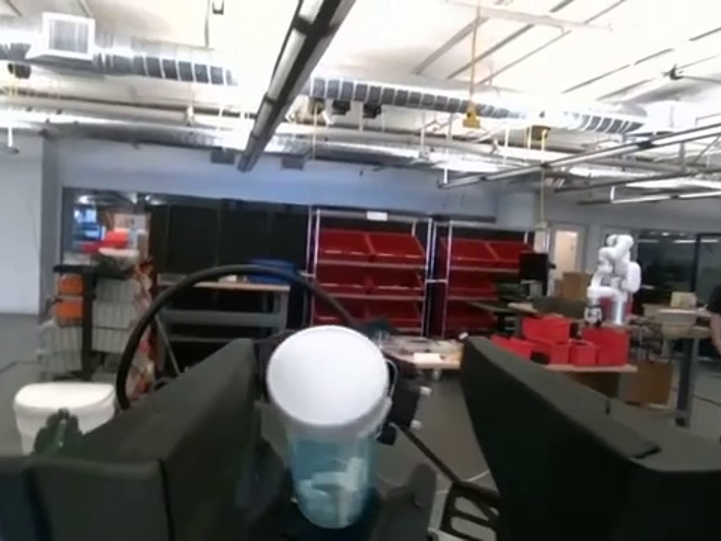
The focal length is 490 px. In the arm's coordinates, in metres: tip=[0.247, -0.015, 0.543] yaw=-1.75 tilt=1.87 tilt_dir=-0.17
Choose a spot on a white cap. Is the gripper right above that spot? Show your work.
White cap: pixel (328, 382)
Where the gripper would land: (351, 456)
Gap right in the image ≈ -0.007 m
Gap up in the image ≈ -0.008 m, ignoring height (the point only appears above the landing spot because of the viewpoint)
Image right, in the arm's axes = (cos(yaw), sin(yaw)) = (cos(-1.75), sin(-1.75)) = (-0.178, -0.984)
Image up, in the arm's axes = (-sin(yaw), cos(yaw)) = (0.984, -0.178)
Move = gap right × image right + gap up × image up = -0.007 × (-0.178, -0.984) + (-0.008) × (0.984, -0.178) = (-0.007, 0.008) m
Goal = tip + move = (0.247, -0.015) + (-0.007, 0.008) = (0.240, -0.007) m
Length of the move = √((-0.007)² + 0.008²) = 0.011 m
Lined up (within 0.02 m)? 0.011 < 0.02, so yes
